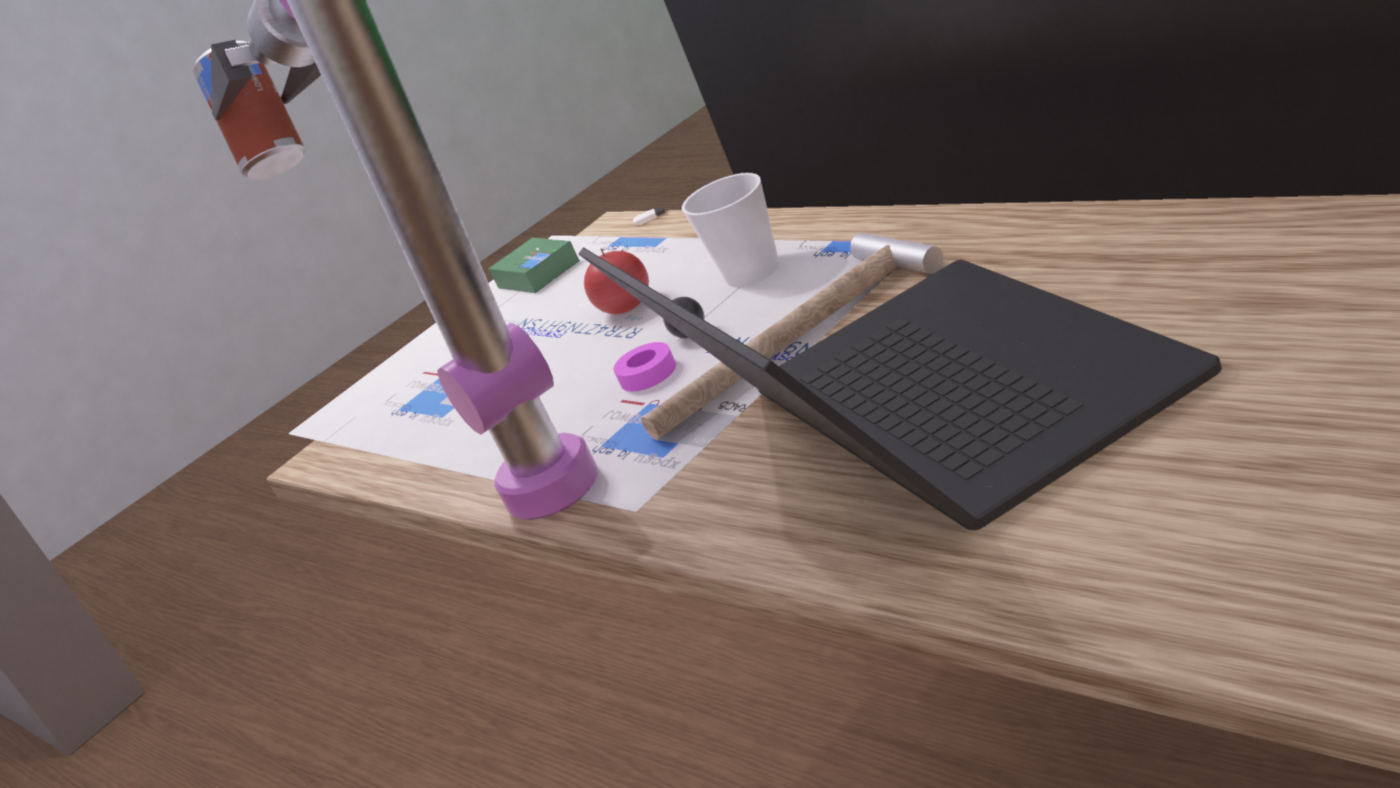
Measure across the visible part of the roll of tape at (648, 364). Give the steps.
Real size ≈ 5.8 cm
Endpoints: (618, 379), (671, 353)
Size in pixels = √((671 − 618)² + (379 − 353)²) = 59 px
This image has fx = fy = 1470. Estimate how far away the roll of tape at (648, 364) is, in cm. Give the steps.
Distance from the camera = focal length × real size / size in pixels = 1470 × 5.8 / 59 = 144.5 cm
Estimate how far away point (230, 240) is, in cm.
408.0
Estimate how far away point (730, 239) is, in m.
1.516
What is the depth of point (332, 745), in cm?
266.2
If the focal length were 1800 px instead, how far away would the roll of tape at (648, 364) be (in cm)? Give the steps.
Distance from the camera = focal length × real size / size in pixels = 1800 × 5.8 / 59 = 176.9 cm
